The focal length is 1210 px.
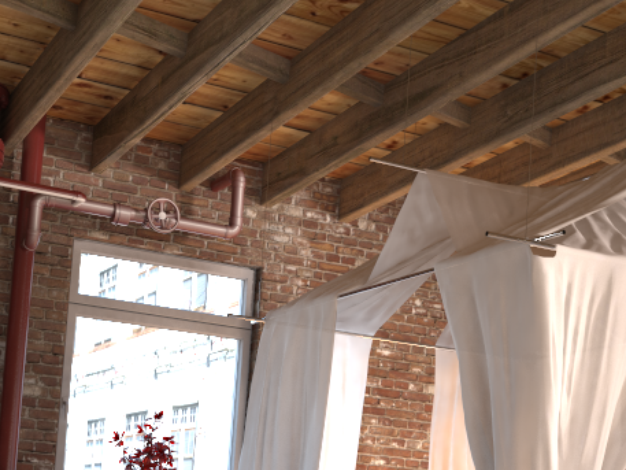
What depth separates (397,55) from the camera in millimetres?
6565

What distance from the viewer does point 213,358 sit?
7.81 metres

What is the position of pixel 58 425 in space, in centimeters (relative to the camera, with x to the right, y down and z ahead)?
(-155, 114, 720)

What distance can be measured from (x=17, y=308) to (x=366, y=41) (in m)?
2.53

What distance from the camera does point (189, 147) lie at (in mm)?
7751

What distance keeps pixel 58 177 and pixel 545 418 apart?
3.99 meters

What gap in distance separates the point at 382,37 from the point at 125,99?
1.93 m

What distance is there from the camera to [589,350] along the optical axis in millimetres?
4660

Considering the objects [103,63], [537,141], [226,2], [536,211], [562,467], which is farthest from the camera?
[537,141]

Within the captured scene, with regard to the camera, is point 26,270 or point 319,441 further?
point 26,270

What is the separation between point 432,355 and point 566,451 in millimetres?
3958

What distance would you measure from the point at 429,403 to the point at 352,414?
6.20ft

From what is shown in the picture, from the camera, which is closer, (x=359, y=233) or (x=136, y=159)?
(x=136, y=159)

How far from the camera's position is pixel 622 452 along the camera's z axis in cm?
462

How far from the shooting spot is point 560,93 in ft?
21.3

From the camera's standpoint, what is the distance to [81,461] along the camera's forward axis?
23.8 ft

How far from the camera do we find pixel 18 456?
22.9ft

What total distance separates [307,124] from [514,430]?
3386mm

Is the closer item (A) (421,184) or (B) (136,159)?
(A) (421,184)

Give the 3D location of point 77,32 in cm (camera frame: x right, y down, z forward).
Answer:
(-115, -97, 605)

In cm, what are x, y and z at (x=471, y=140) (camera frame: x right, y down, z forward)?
(89, -52, 712)

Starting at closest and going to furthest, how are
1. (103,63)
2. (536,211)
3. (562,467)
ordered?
(562,467)
(536,211)
(103,63)

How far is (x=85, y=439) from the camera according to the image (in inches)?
287
